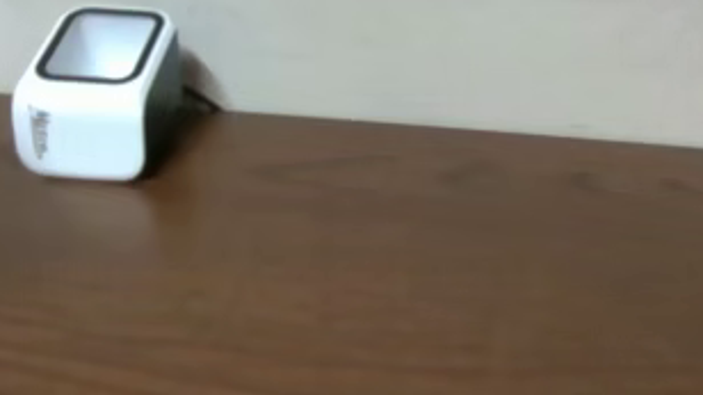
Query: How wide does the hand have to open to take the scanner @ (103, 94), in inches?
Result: 4.7 in
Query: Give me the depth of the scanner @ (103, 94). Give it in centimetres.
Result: 46.9 cm
